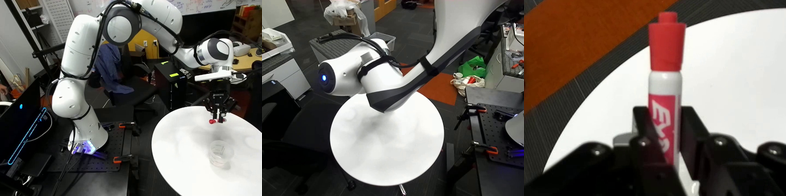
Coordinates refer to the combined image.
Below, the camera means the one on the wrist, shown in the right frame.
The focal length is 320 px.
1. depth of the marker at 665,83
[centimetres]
16 cm
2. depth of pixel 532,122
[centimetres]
143 cm
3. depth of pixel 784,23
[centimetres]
45 cm
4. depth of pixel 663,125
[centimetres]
16 cm
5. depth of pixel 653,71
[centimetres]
16 cm
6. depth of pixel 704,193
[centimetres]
14 cm
